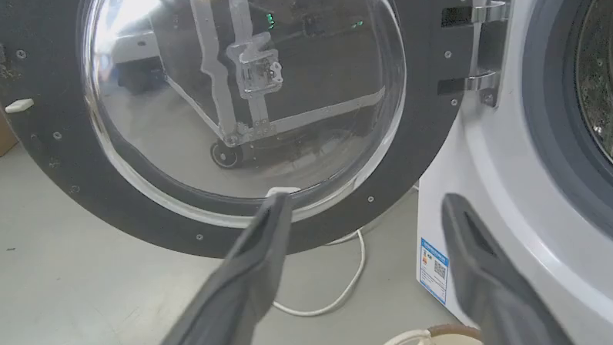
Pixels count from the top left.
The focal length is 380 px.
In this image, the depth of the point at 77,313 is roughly 79.5 centimetres.
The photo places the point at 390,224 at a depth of 91.1 centimetres.
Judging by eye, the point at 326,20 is 34.8 centimetres from the camera.
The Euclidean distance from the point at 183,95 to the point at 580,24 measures 38.9 centimetres.
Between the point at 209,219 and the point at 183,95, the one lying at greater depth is the point at 209,219.
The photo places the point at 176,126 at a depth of 38.3 centimetres.
